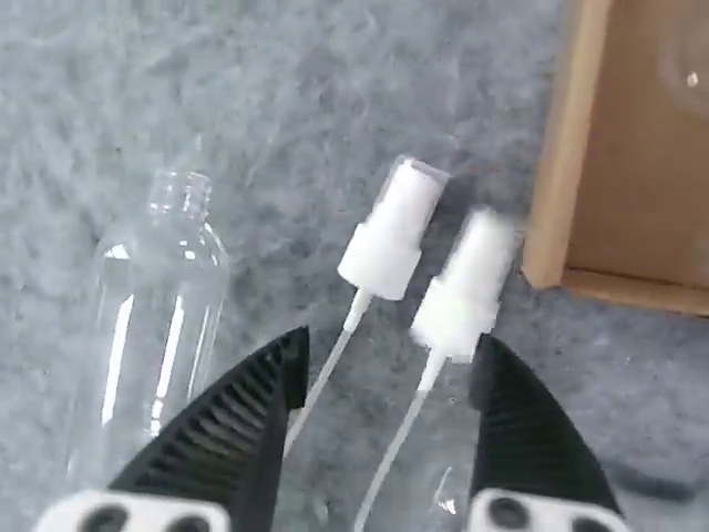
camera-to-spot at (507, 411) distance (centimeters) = 10
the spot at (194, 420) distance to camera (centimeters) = 9
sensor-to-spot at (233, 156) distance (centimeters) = 19
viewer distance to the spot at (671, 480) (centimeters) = 16
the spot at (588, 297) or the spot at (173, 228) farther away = spot at (173, 228)
